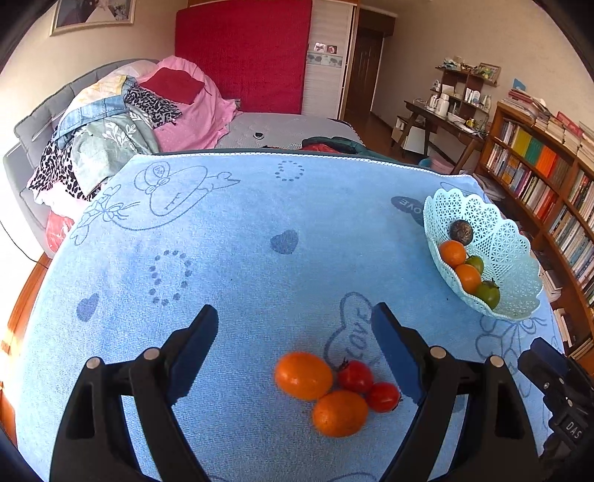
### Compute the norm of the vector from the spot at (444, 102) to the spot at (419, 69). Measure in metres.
1.44 meters

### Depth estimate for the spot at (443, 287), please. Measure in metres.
0.23 meters

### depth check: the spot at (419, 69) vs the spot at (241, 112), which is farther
The spot at (419, 69)

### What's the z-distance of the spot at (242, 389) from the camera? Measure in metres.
0.15 meters

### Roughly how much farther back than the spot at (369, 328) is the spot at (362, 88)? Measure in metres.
3.76 meters

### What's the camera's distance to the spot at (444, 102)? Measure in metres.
1.53 meters

